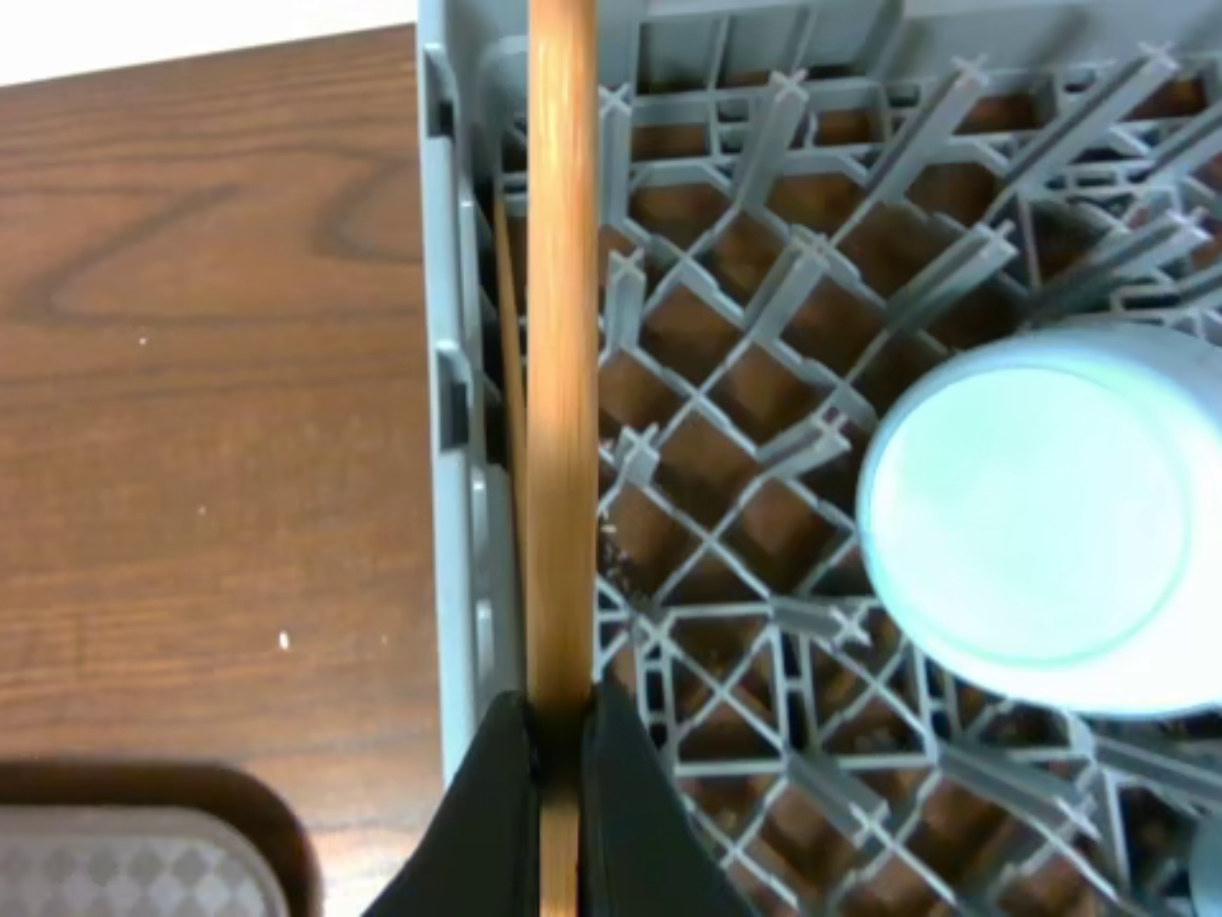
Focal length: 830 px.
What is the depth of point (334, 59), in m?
0.362
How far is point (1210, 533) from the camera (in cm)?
19.0
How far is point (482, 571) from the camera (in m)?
0.239
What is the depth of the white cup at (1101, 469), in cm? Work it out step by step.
Real size ≈ 10.0 cm
Endpoints: (1101, 327), (1101, 711)
Size in pixels = 711 - 327 = 384 px
Depth = focal length * real size / size in pixels = 830 * 10.0 / 384 = 21.6 cm
